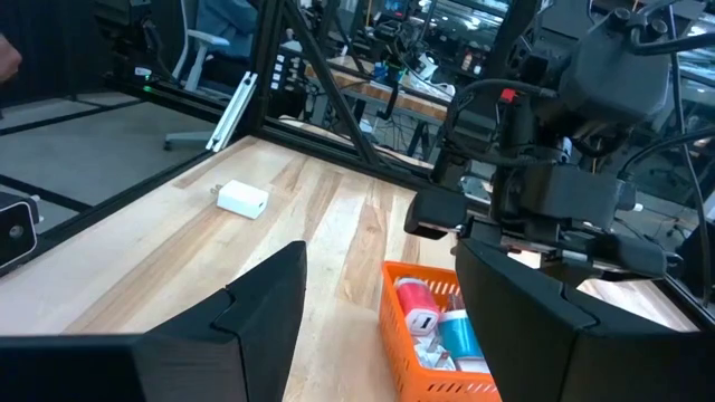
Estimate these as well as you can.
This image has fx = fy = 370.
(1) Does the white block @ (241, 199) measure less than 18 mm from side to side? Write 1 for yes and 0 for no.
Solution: 0
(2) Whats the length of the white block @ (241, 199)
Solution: ~53 mm
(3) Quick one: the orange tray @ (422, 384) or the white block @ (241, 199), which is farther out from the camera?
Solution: the white block
